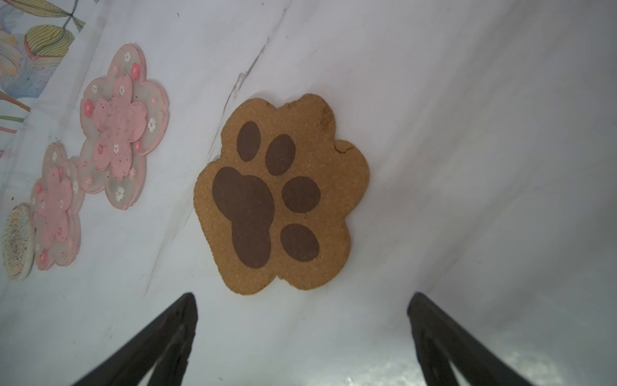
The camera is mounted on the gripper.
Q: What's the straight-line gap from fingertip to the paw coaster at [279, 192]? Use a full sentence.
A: From the end effector fingertips to the paw coaster at [279, 192] it is 6 cm.
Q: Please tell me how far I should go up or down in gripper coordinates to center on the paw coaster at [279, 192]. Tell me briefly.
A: It's 2 cm up in the gripper's frame.
